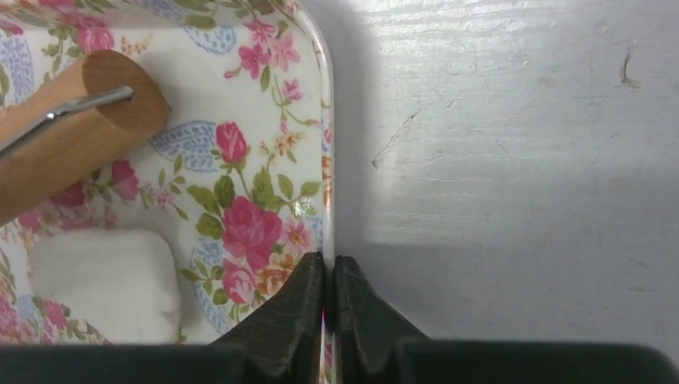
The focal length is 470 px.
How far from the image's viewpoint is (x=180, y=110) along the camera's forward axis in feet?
0.53

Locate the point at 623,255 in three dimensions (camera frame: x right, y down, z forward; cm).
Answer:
(7.0, 1.6, 11.4)

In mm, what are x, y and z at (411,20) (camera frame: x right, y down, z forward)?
(18, -44, 121)

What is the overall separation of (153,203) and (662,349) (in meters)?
0.17

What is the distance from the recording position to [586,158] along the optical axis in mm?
112

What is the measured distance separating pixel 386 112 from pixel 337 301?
0.05 metres

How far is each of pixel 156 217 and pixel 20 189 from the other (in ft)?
0.15

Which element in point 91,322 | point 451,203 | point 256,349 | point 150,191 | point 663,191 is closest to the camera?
point 256,349

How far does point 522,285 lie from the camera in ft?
0.42

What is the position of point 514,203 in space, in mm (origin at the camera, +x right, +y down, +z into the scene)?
(46, 3, 122)

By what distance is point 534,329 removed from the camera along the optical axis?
129 mm

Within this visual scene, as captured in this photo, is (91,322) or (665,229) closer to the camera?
(665,229)

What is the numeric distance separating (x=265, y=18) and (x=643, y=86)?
0.10m

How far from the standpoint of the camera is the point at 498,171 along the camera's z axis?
4.81 inches

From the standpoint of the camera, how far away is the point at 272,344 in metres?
0.08

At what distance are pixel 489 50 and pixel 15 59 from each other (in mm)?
178

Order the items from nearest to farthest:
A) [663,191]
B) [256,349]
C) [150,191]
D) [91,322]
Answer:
[256,349], [663,191], [150,191], [91,322]

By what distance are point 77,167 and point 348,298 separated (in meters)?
0.11

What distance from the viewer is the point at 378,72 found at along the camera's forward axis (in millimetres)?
129

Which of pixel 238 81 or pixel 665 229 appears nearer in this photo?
pixel 665 229

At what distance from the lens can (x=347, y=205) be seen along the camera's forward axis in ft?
0.47

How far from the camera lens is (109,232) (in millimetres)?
186
